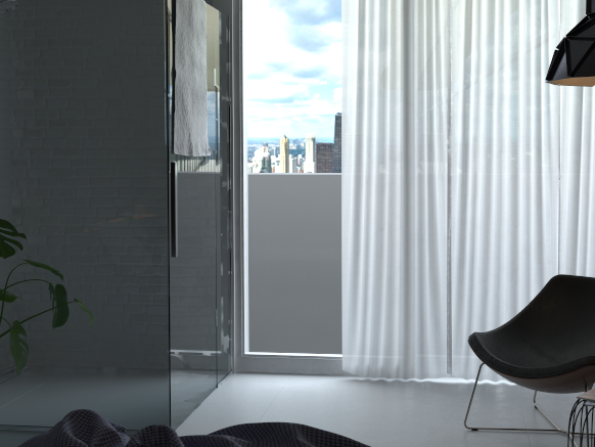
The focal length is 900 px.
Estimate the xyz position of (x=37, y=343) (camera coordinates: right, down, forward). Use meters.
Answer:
(-1.22, 0.56, 4.34)

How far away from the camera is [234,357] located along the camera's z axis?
5.41 m

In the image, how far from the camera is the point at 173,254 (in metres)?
4.25

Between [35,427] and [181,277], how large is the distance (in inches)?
38.4

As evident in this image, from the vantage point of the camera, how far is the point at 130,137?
4182 mm

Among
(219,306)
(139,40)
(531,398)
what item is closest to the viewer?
(139,40)

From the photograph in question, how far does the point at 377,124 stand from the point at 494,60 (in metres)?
0.74

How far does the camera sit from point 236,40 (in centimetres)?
527

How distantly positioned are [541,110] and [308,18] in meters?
1.45

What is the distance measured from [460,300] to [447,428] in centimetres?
95

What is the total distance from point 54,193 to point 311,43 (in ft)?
5.95

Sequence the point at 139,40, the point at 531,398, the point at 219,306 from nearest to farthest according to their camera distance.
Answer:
1. the point at 139,40
2. the point at 531,398
3. the point at 219,306

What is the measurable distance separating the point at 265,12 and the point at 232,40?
26cm

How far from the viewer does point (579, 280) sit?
14.7 feet

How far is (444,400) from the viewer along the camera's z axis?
4.79m

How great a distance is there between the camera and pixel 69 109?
422cm

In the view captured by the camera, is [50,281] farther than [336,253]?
No

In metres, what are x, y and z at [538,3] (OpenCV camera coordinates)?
(1.32, -1.21, 4.86)

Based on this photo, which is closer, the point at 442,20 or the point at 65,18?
the point at 65,18

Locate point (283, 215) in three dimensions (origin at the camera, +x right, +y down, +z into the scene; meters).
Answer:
(-0.08, -0.05, 5.37)

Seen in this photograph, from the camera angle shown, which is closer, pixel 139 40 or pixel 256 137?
pixel 139 40

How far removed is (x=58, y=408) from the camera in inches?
171

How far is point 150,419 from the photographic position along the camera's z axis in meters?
4.27
